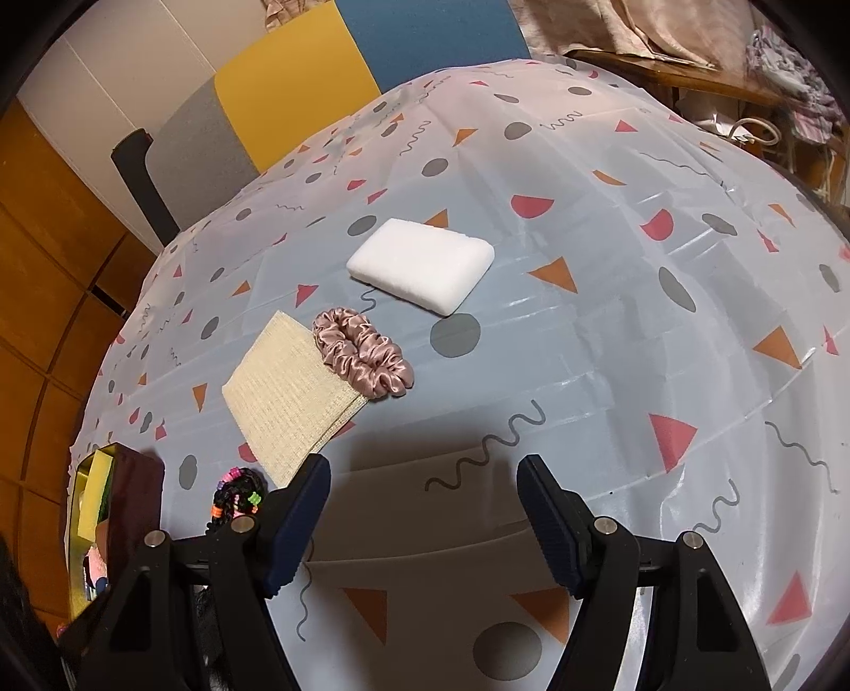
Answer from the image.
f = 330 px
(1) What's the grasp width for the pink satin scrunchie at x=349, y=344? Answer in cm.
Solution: 3.4 cm
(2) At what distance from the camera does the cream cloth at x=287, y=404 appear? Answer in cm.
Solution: 19.6 cm
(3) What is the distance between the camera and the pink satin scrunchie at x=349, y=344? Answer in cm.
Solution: 18.9 cm
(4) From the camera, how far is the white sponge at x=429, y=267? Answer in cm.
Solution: 20.0 cm
